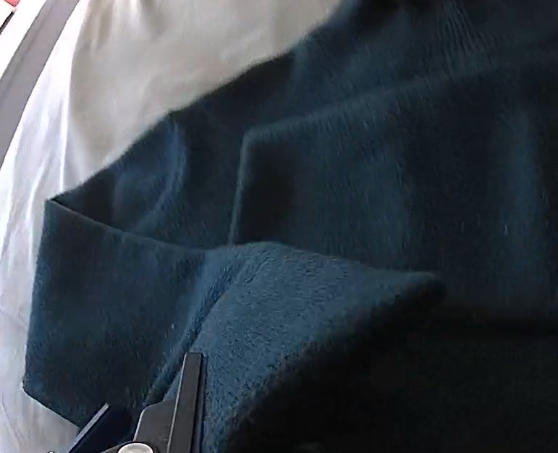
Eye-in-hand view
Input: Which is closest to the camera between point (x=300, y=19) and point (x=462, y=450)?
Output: point (x=462, y=450)
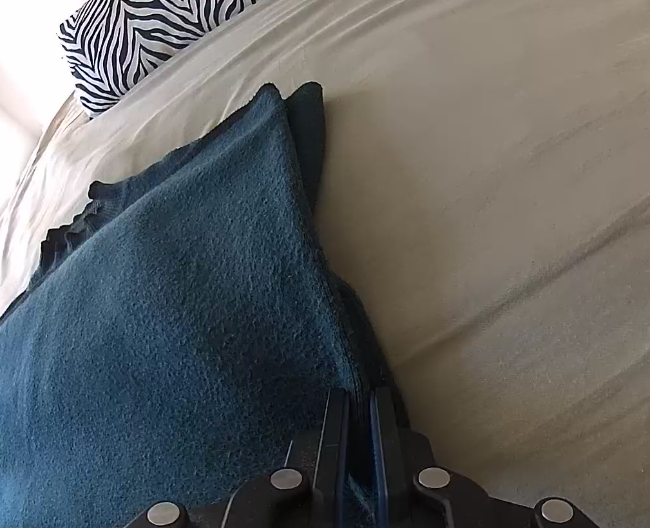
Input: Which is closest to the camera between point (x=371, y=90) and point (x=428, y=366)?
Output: point (x=428, y=366)
